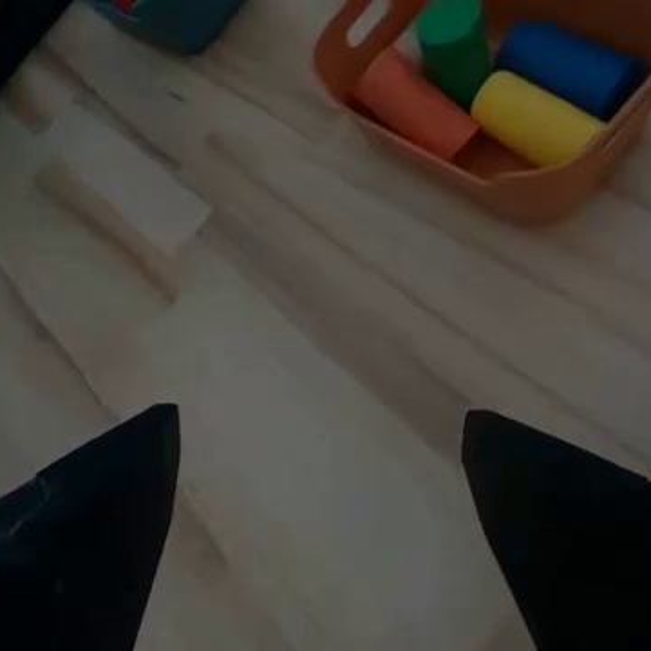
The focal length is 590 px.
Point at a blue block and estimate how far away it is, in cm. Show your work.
Location: (575, 66)
Opposite edges: (556, 94), (584, 38)
Span in the image = √((584 - 556)² + (94 - 38)²) = 63 px
True span ≈ 2.9 cm
Distance = focal length × true span / span in the image = 590 × 2.9 / 63 = 27.2 cm
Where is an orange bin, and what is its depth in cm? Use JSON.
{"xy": [530, 196], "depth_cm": 25.4}
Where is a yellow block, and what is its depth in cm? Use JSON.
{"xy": [539, 125], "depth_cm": 27.0}
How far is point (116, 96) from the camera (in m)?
0.46
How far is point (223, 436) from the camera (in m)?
0.32
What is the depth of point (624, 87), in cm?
26.3
